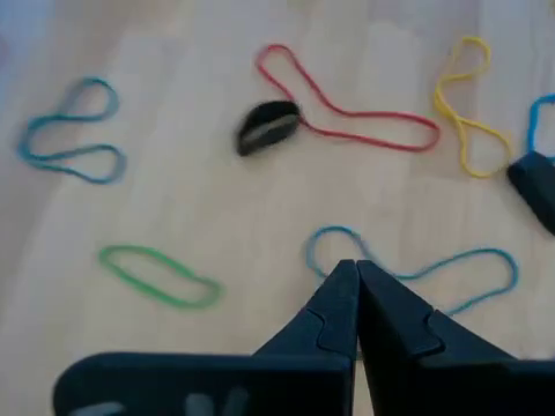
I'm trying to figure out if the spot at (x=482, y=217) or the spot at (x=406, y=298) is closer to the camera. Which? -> the spot at (x=406, y=298)
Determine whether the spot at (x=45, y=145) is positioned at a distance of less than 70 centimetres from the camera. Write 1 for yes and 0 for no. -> 1
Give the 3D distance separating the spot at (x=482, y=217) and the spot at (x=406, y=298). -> 21.3 centimetres
